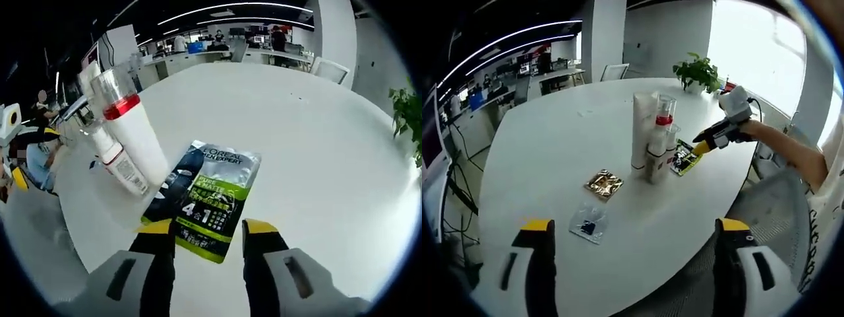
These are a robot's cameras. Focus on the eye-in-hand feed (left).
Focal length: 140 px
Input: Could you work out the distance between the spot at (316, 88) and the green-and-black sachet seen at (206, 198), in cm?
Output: Just about 64.0 centimetres.
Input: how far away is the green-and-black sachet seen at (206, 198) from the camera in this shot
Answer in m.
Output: It's roughly 0.167 metres from the lens.
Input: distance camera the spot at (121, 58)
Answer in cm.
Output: Roughly 248.0 centimetres from the viewpoint.
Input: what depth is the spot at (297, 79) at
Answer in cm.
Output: About 48.8 centimetres from the camera.
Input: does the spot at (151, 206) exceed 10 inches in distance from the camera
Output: Nope
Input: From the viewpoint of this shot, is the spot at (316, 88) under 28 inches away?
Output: Yep
